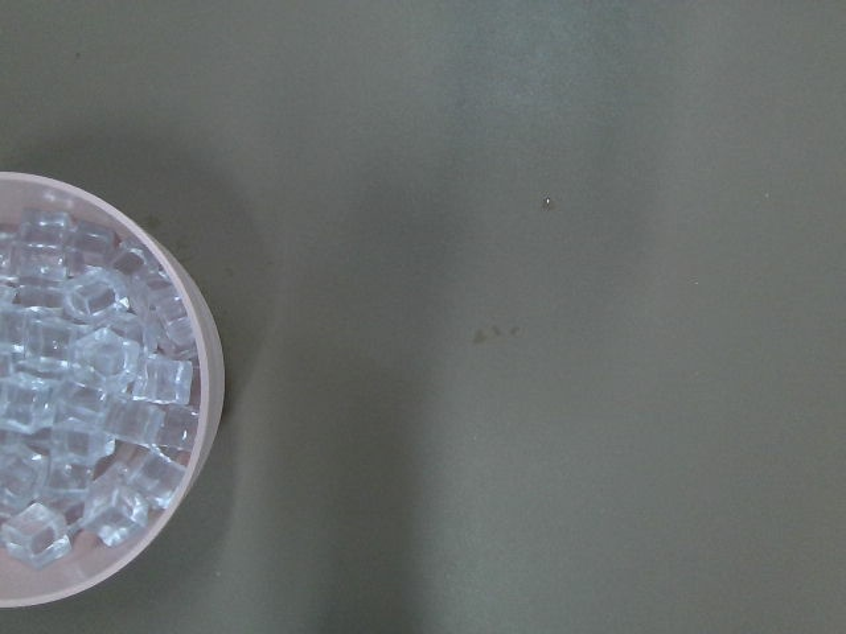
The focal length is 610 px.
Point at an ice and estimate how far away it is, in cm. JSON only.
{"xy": [36, 540], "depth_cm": 30.8}
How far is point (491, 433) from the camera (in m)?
0.36
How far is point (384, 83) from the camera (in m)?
0.37
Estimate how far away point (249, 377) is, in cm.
36.8
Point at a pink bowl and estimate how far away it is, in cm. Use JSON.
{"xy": [93, 562], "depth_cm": 30.1}
